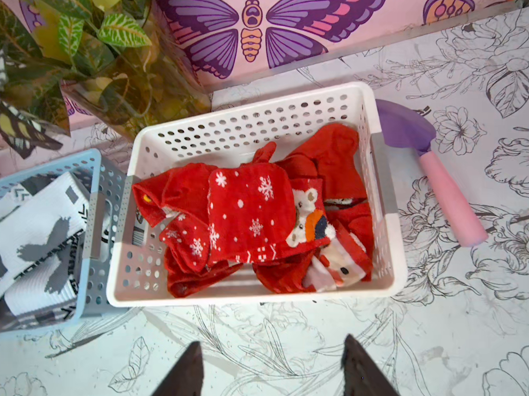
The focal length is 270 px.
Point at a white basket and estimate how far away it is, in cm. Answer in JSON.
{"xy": [220, 138], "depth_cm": 36.2}
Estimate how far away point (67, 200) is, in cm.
36.4
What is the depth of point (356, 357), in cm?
8.3
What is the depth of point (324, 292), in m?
0.22
